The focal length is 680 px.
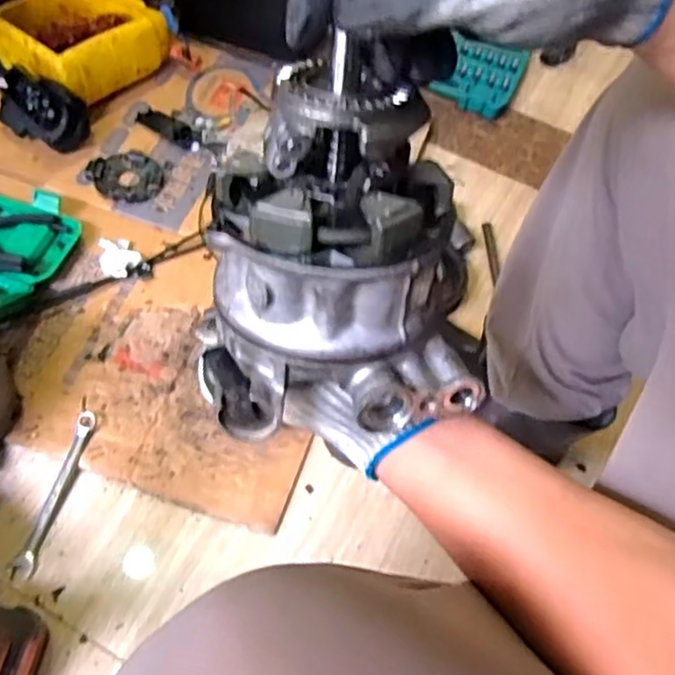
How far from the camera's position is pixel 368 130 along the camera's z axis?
0.851ft

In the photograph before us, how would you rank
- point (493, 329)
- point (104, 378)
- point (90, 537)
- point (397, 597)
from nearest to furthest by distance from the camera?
point (397, 597) < point (493, 329) < point (90, 537) < point (104, 378)

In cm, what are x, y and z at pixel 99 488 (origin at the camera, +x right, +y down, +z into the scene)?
(-25.3, 16.1, 72.6)

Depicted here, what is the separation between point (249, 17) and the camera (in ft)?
4.028

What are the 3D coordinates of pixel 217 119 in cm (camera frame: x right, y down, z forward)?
(-17.9, -32.6, 101.5)

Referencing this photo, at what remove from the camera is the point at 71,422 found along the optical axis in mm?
755

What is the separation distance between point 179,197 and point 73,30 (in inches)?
12.01

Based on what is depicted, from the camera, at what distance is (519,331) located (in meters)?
0.622

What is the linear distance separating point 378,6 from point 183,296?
646mm

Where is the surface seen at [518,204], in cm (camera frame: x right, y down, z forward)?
(27.0, -19.8, 100.0)

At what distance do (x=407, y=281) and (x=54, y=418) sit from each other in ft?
1.926

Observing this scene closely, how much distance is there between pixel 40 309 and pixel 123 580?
345 millimetres

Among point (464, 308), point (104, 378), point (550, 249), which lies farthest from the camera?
point (464, 308)

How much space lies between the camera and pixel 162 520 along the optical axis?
71.3cm

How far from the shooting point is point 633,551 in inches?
11.53

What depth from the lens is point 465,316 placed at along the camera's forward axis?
88.2cm

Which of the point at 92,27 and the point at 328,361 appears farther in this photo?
the point at 92,27

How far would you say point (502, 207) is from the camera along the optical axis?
990 mm

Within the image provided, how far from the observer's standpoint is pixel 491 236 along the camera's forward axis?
0.970 metres

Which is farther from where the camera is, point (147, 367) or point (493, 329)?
point (147, 367)

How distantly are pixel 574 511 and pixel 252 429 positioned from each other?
0.514 feet

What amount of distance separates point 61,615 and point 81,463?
0.153m
